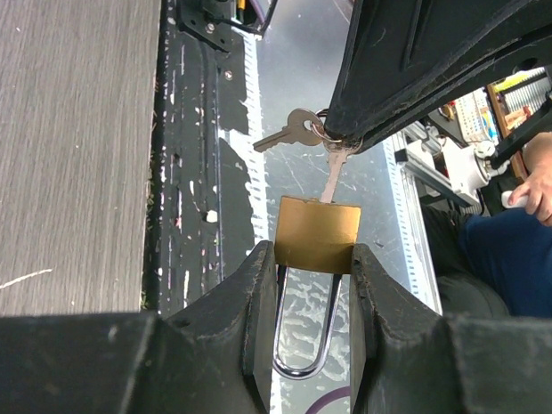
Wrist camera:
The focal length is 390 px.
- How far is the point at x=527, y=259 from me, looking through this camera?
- 0.84 m
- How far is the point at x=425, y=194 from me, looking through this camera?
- 0.97 m
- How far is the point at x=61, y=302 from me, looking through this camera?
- 0.27 m
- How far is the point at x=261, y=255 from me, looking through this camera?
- 0.13 m
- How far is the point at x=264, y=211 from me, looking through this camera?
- 0.43 m
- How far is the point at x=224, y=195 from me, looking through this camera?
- 0.39 m
